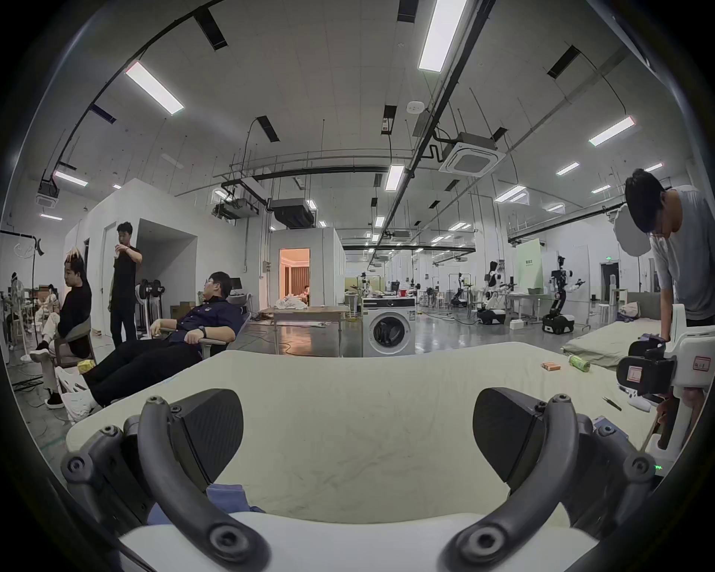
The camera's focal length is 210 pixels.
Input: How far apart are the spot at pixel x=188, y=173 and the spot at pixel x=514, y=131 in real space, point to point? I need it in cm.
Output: approx 1076.1 centimeters
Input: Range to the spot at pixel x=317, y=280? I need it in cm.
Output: About 723.2 centimeters from the camera.
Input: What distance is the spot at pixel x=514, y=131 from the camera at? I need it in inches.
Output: Maybe 149.9 inches.
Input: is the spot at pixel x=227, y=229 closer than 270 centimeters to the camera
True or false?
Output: false
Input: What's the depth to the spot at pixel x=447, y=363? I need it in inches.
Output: Estimated at 38.7 inches.
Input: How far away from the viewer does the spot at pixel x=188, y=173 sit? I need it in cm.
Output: Maybe 532.9 centimeters.
